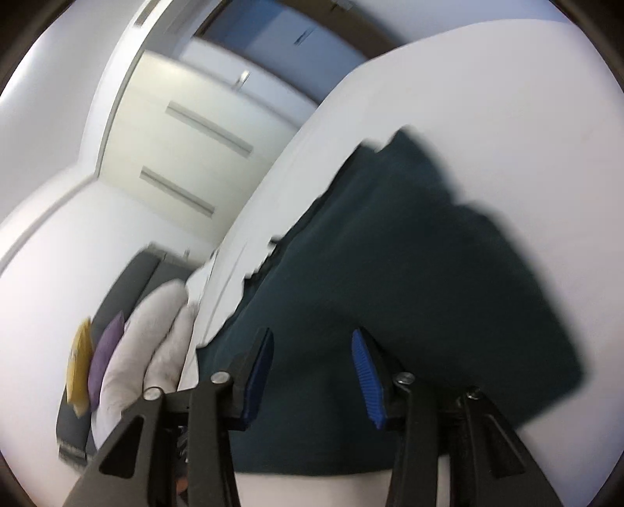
### How much depth separates the surface at (132, 132) from the surface at (316, 70)? Measure in metres. Leave out the unit.
0.65

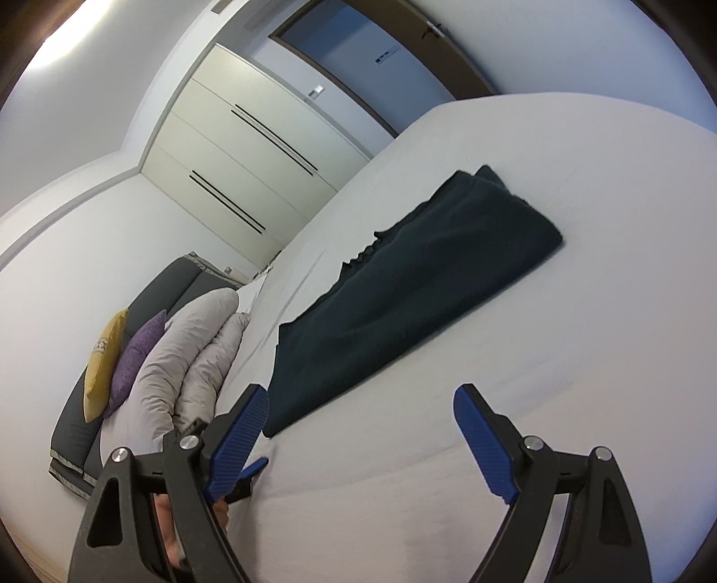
### How much depth separates the surface at (368, 455) from the surface at (443, 215)? Measure in metres. Leave out the unit.
0.11

